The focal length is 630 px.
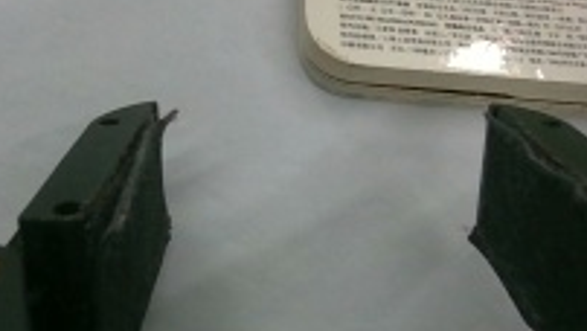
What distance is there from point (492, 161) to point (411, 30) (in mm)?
43

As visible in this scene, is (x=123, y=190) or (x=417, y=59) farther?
(x=417, y=59)

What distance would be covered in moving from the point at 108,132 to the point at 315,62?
2.04 inches

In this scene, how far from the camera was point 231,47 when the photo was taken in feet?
0.417

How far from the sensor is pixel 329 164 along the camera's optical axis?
121 mm

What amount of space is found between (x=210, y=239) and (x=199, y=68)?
35mm

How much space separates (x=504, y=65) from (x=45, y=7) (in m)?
0.092

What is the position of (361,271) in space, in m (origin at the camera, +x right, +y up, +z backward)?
(0.012, -0.018, -0.114)

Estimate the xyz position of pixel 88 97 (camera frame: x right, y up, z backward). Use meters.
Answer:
(-0.039, 0.013, -0.117)

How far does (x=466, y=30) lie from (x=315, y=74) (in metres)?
0.032

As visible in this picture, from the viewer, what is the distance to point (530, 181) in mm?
81

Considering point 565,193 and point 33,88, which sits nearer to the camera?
point 565,193

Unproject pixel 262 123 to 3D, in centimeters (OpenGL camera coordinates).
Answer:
(-0.6, 0.8, -12.2)

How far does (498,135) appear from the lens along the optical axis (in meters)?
0.089

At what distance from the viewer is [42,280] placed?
0.067m

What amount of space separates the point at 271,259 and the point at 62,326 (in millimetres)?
48

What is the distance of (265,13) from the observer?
0.132 m

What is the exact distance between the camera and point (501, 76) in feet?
0.408

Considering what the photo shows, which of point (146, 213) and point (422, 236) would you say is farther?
point (422, 236)

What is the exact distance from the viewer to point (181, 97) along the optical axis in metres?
0.121

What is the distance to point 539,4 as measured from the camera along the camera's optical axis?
5.17 inches
